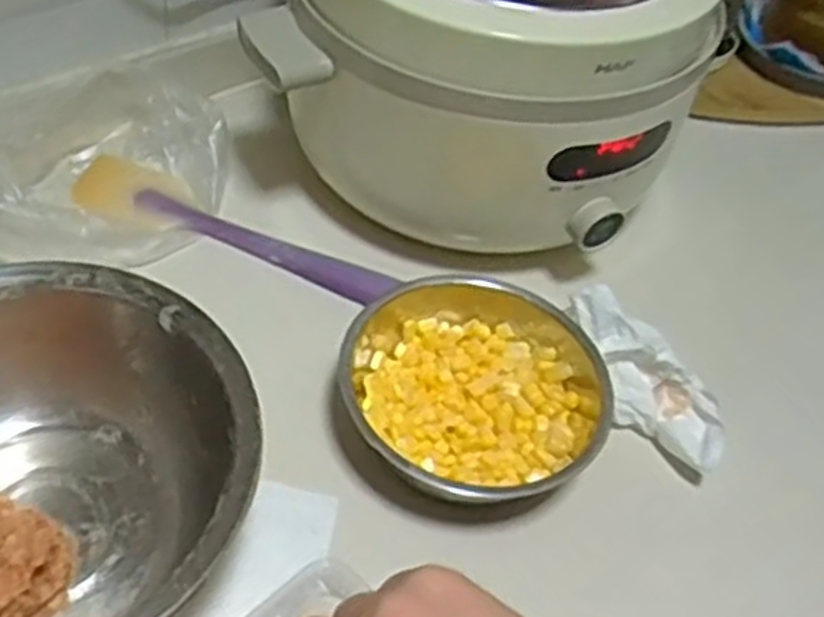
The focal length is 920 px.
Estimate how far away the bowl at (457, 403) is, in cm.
50.7
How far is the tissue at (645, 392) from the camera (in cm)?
52.7
